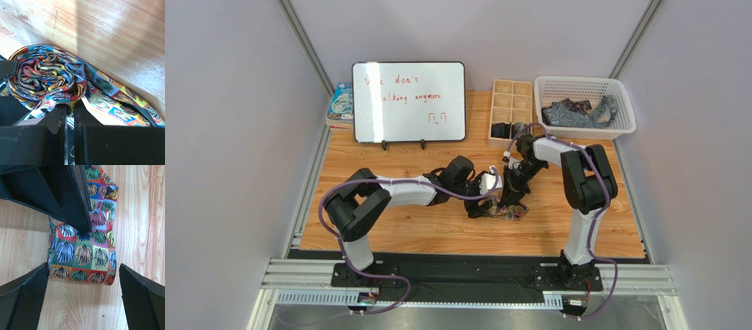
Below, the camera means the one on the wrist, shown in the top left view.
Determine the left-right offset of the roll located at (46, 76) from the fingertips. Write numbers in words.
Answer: Twenty-one millimetres left.
